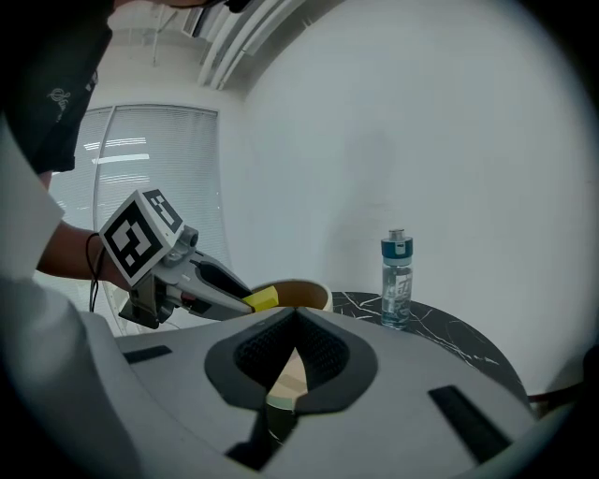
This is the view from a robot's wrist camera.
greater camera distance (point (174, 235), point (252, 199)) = Point (252, 199).
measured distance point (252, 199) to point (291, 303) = 84.9 centimeters.
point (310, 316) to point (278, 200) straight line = 80.5 centimeters.
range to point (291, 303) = 30.4 centimeters.
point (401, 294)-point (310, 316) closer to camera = Point (310, 316).
